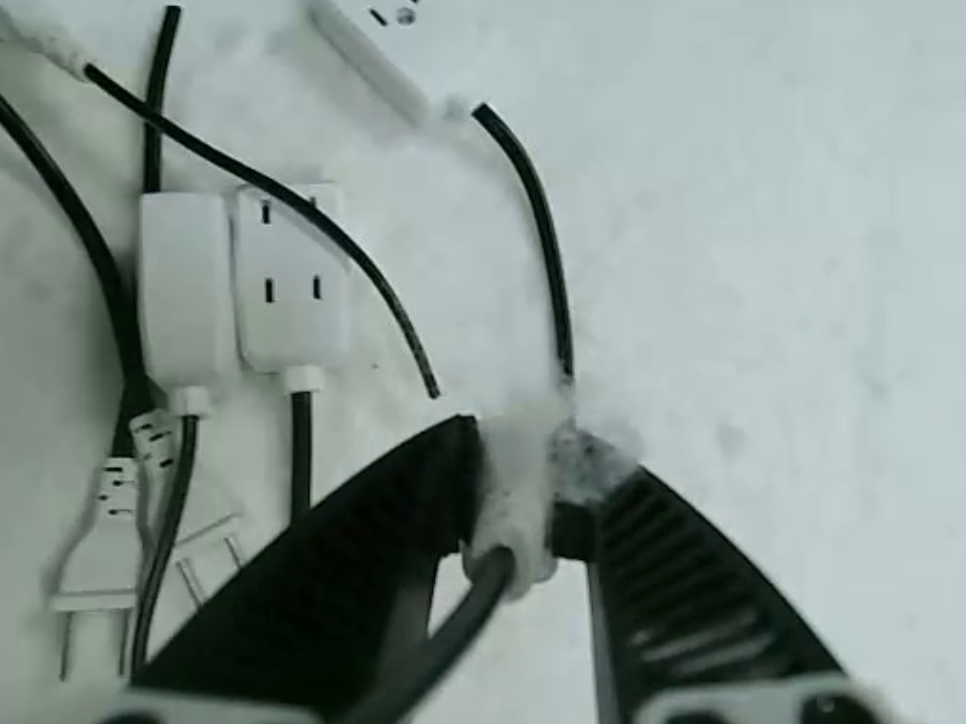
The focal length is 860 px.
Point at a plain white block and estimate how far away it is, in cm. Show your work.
Position in the image: (187, 284)
Opposite edges: (137, 295), (230, 288)
Apparent span = √((230 - 137)² + (295 - 288)²) = 93 px
True span ≈ 2.2 cm
Depth = focal length · true span / apparent span = 860 · 2.2 / 93 = 20.3 cm
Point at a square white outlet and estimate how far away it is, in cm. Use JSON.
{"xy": [388, 14], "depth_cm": 25.0}
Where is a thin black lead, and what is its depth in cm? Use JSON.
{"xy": [548, 249], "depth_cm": 25.7}
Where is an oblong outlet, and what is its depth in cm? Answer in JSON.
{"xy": [293, 274], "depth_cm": 22.7}
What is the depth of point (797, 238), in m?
0.27
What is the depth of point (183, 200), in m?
0.22
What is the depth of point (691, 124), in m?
0.28
